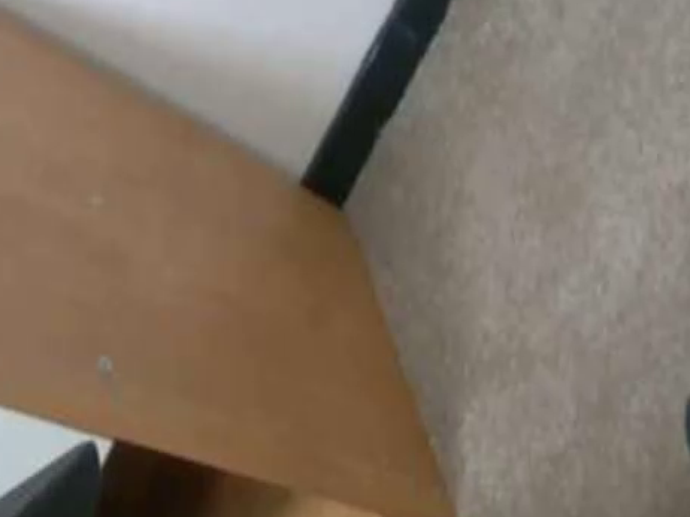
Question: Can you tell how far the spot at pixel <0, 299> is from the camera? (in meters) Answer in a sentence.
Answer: The estimated depth of the spot at pixel <0, 299> from the camera is 0.415 m.

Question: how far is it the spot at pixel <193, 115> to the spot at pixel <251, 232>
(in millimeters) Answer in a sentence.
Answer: In the real scene, the spot at pixel <193, 115> and the spot at pixel <251, 232> are separated by 121 mm, point to point.

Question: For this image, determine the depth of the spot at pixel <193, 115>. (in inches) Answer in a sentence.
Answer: Relative to the camera, the spot at pixel <193, 115> sits at a depth of 28.1 in.

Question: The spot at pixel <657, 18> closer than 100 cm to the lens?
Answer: Yes.

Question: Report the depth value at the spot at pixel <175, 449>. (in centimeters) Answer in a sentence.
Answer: Measured from the camera, the spot at pixel <175, 449> is 43.8 cm away.

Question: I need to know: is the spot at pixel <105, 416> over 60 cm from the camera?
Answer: No.

